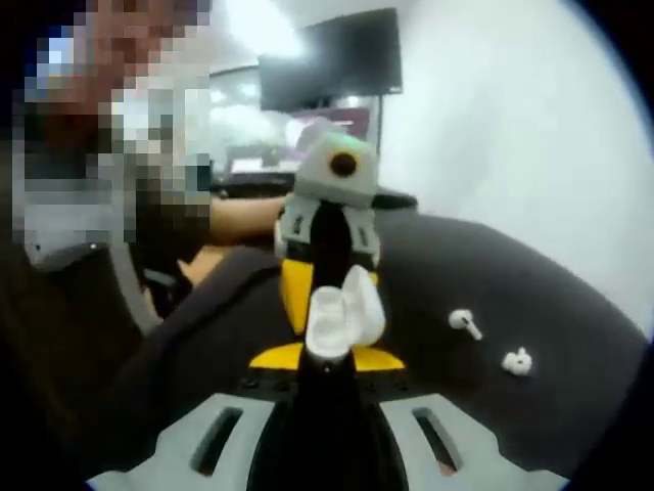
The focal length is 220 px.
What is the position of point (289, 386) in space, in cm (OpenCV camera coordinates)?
(-1.4, 5.0, 6.5)

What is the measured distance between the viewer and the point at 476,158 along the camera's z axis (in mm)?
649

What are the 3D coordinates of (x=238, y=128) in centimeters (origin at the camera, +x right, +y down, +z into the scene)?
(-108.1, -143.5, 219.3)

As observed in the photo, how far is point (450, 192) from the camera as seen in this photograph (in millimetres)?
878

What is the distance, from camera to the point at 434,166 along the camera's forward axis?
1.00 meters

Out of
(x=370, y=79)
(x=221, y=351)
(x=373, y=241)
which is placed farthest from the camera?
(x=370, y=79)

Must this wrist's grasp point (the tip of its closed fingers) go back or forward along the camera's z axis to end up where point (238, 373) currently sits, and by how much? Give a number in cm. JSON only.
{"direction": "back", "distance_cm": 2.9}

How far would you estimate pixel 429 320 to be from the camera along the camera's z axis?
0.15 meters

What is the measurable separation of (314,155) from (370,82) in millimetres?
568

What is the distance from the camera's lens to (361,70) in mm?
510

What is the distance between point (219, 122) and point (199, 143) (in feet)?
1.21

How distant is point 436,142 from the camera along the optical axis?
37.38 inches

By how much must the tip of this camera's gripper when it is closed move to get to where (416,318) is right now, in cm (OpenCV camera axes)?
(6.0, 0.3, 2.9)

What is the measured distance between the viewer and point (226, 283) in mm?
189

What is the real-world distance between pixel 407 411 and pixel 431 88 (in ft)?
4.56

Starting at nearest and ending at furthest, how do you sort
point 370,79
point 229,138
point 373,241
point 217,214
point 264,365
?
point 264,365 < point 373,241 < point 217,214 < point 370,79 < point 229,138

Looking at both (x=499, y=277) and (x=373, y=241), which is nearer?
(x=373, y=241)

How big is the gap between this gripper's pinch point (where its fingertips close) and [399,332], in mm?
43

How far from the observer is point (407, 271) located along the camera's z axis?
0.788 feet

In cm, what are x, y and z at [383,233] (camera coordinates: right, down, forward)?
(10.4, -2.3, 38.9)

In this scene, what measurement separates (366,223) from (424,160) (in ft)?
3.86

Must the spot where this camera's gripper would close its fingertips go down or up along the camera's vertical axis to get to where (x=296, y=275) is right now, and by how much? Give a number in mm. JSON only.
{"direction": "up", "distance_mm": 36}

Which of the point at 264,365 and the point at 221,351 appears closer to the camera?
the point at 264,365

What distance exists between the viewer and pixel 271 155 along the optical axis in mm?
2352

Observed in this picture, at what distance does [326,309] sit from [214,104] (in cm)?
302.8

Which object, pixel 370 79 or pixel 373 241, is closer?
pixel 373 241

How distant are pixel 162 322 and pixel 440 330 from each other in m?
0.21
